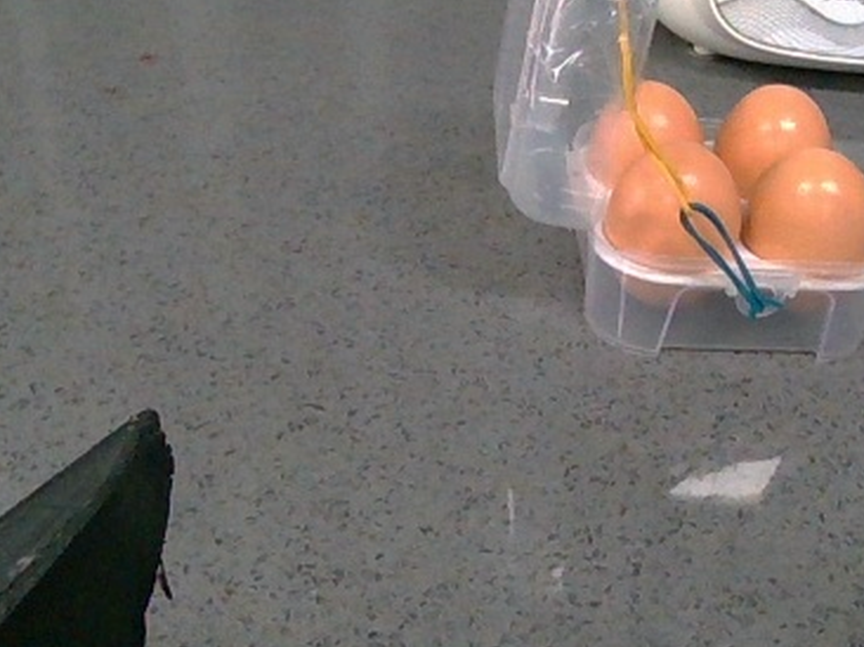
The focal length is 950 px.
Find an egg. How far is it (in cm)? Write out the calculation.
Location: (813, 211)
Edges: (812, 149), (812, 265)
Size in the image = 265 − 149 = 116 px
Actual size ≈ 3.7 cm
Depth = focal length × actual size / size in the image = 950 × 3.7 / 116 = 30.3 cm
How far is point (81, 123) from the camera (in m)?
0.428
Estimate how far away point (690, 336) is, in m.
0.302
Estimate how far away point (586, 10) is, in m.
0.234
